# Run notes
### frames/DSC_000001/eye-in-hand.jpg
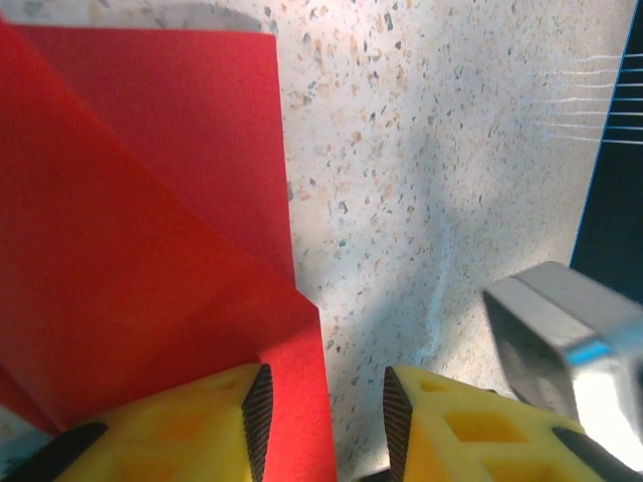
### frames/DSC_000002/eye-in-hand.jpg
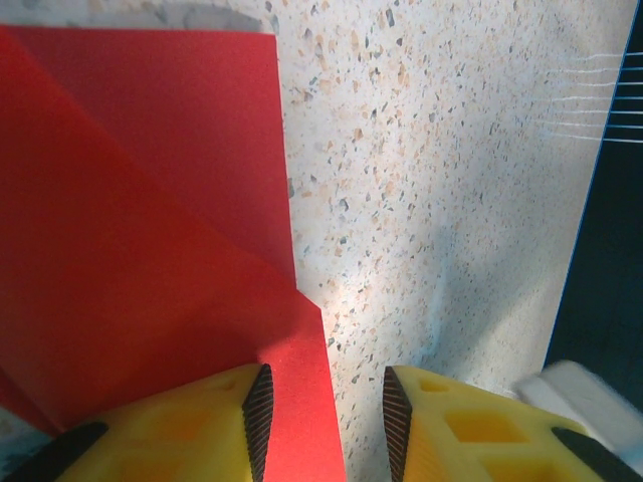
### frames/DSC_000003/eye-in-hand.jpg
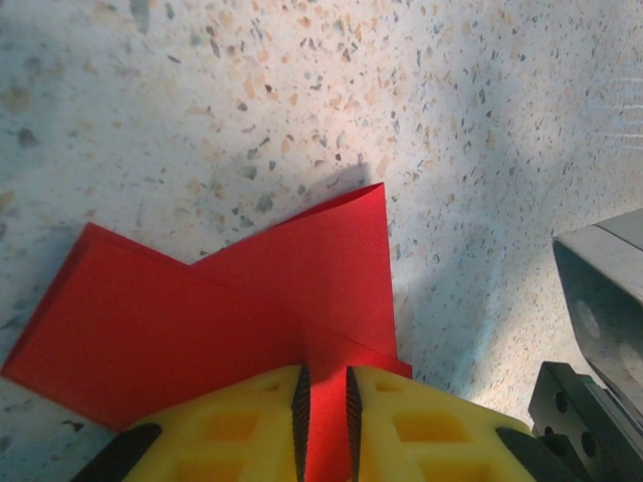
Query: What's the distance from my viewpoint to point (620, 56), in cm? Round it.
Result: 21 centimetres.
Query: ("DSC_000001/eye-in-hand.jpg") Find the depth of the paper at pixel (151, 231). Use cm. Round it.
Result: 7 centimetres.
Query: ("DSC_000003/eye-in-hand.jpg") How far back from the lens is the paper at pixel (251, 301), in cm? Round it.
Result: 8 centimetres.
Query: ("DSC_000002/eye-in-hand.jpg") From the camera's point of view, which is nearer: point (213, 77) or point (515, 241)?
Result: Point (213, 77).
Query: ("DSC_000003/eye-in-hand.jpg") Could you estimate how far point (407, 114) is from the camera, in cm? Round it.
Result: 10 centimetres.
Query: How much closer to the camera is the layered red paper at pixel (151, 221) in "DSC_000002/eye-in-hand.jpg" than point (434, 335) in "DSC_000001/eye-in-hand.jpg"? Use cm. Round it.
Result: 12 centimetres.
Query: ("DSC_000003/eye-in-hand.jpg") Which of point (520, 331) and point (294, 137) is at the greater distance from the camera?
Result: Point (520, 331).
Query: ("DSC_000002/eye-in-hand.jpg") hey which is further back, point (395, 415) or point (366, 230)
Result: Point (366, 230).
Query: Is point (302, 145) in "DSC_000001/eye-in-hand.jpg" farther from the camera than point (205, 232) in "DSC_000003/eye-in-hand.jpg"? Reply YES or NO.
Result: YES.
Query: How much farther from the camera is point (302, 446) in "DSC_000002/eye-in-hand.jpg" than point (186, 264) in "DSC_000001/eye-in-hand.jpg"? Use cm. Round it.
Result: 4 centimetres.
